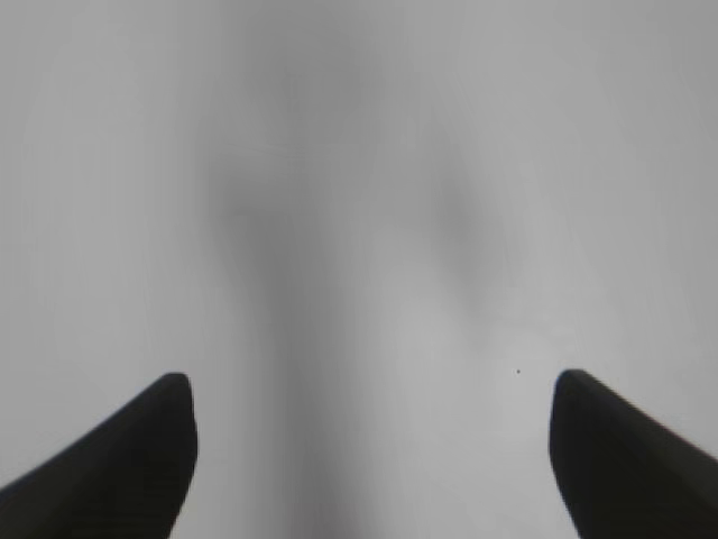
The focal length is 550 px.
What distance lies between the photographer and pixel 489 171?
279 millimetres

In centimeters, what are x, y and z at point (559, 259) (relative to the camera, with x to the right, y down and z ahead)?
(10.0, 0.4, 27.6)

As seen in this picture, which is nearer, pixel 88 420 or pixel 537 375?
pixel 537 375

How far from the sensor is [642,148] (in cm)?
26.6

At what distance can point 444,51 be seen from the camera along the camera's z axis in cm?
27.9

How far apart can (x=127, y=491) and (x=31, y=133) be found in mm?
300

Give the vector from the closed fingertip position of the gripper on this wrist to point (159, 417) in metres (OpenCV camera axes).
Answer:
(-0.039, -0.005, -0.017)

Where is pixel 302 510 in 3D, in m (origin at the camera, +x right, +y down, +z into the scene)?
(-0.032, 0.145, 0.312)

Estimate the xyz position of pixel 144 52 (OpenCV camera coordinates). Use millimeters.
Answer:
(-119, -110, 309)

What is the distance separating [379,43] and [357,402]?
19.0 centimetres

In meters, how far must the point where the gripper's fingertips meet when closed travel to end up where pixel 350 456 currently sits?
0.200

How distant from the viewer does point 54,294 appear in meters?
0.330

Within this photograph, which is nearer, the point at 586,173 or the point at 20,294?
the point at 586,173

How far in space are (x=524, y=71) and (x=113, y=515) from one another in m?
0.256

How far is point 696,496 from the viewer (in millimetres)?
73

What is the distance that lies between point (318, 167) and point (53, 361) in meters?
0.199

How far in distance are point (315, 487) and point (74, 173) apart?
0.742ft

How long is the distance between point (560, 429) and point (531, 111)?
0.645 feet

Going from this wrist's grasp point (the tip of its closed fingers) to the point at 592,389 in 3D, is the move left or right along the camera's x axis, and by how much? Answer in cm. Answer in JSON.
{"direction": "right", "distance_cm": 4.2}

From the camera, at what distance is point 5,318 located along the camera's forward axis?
33.8 centimetres

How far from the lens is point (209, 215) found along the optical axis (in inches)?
12.16

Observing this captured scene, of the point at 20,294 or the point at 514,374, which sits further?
the point at 20,294

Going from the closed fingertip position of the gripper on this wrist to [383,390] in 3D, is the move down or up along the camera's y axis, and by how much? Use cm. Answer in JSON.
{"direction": "down", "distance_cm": 4.0}

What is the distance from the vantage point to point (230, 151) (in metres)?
0.304

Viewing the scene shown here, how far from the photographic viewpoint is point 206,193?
0.308 metres
